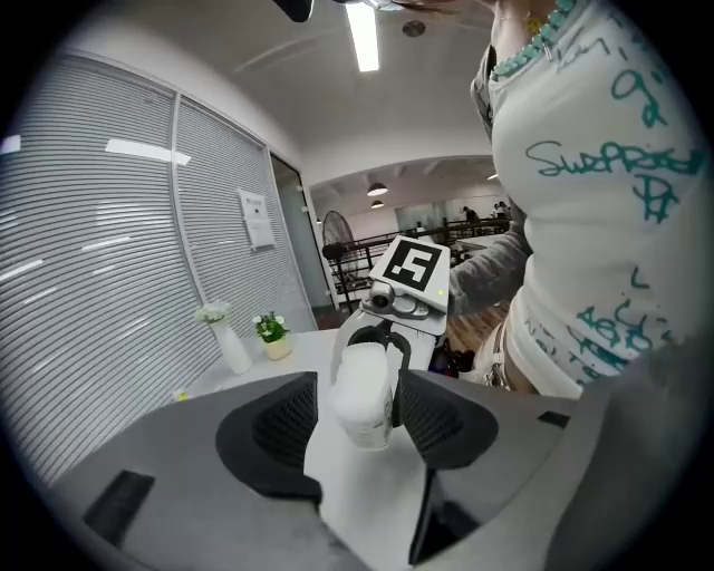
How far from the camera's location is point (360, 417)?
10.2 centimetres

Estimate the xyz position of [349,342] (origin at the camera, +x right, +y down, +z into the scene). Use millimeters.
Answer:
(-11, 67, 188)

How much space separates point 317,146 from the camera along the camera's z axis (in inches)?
89.71

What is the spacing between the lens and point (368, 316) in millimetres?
202

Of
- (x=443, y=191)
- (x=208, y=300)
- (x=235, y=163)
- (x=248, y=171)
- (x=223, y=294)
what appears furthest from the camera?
(x=443, y=191)

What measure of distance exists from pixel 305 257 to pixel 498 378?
2.740 meters

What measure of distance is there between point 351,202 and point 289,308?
3525mm

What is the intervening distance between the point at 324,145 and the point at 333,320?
2.901 m

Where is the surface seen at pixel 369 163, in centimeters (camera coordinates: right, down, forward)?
(16.8, -199.2, 238.0)

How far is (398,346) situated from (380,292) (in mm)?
62

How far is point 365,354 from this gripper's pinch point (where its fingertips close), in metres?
0.044

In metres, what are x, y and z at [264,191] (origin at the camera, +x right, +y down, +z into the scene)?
(-0.928, -0.928, 1.396)

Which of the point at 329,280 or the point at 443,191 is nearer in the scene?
the point at 329,280

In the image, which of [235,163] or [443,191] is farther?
[443,191]

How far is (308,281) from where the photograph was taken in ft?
8.891

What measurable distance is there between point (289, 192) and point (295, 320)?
1937 mm

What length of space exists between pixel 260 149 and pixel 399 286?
6.974 feet

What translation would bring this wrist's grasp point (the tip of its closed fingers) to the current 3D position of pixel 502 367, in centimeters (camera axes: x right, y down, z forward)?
(14.2, 3.3, 2.4)

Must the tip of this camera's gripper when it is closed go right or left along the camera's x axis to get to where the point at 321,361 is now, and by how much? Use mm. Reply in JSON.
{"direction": "left", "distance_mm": 143}

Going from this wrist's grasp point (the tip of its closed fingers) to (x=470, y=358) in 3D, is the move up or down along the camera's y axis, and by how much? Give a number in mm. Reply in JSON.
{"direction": "down", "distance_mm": 70}

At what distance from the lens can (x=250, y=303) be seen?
1075 mm

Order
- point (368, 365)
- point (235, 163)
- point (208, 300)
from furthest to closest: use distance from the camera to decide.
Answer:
point (235, 163) > point (208, 300) > point (368, 365)

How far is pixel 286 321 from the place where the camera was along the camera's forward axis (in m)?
1.468

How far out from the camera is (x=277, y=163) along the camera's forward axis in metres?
1.751

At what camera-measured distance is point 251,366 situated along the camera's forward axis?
60.6cm

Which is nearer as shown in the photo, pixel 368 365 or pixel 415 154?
pixel 368 365

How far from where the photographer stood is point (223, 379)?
21.21 inches
